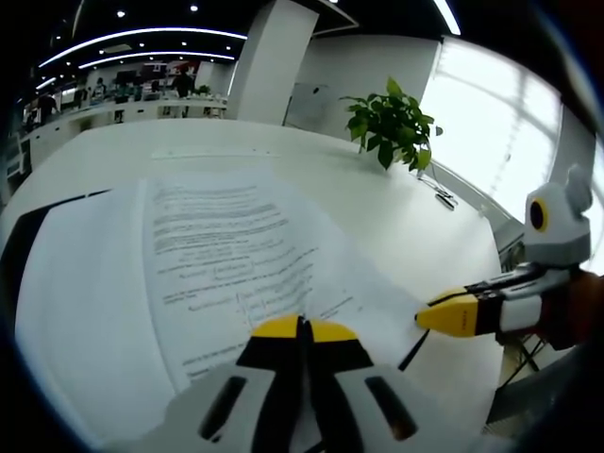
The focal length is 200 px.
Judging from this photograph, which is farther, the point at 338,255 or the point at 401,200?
the point at 401,200

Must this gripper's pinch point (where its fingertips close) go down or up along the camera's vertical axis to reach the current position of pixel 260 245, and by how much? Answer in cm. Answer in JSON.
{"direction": "up", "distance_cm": 4.1}

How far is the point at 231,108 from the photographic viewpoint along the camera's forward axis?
234.6cm

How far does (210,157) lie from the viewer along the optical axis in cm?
33.9

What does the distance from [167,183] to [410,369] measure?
0.32 meters

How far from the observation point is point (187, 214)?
0.17 meters

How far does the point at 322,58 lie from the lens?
2.65 m

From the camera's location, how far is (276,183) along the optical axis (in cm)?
29.6

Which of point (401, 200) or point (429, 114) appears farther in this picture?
point (429, 114)

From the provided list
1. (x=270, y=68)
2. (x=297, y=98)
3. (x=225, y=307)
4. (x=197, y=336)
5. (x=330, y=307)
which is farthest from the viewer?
(x=297, y=98)

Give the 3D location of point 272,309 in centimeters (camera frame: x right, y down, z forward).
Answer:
(-2.1, 5.4, 12.1)

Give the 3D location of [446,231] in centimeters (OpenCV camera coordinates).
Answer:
(35.0, 1.4, 39.7)

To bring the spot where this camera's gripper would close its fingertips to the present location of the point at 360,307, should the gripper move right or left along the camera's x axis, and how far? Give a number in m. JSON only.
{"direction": "right", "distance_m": 0.040}

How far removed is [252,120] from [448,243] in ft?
9.13

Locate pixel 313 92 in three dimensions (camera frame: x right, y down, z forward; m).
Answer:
(0.156, -2.221, 2.754)

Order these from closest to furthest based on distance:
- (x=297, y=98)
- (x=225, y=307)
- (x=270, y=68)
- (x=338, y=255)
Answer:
(x=225, y=307) → (x=338, y=255) → (x=270, y=68) → (x=297, y=98)

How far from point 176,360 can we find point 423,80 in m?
2.85

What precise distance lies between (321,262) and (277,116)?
3012 mm

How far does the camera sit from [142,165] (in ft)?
0.80

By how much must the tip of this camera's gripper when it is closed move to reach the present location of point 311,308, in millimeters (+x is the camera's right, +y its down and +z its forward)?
(2, -1, 14)

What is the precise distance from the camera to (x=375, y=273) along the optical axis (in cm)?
17.9

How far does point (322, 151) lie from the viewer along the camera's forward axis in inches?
25.88

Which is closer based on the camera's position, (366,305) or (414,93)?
(366,305)

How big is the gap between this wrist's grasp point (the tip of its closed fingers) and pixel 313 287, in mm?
33

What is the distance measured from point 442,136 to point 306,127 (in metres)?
2.24

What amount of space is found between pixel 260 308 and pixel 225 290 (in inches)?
1.05

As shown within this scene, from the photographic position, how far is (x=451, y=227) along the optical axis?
1.456ft
